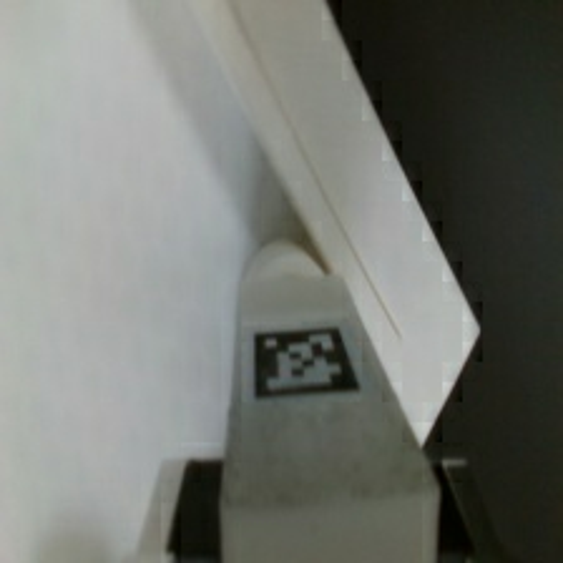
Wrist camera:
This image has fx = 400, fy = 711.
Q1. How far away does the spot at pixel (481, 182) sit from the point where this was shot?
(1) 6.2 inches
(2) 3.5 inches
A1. (1)

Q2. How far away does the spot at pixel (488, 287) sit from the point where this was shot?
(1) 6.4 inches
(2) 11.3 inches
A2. (1)

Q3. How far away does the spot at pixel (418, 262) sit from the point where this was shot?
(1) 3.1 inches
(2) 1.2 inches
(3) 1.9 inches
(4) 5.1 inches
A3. (4)

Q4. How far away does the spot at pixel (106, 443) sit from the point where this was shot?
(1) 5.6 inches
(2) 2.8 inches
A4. (1)

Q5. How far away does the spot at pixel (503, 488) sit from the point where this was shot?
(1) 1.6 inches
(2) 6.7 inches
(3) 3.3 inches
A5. (2)

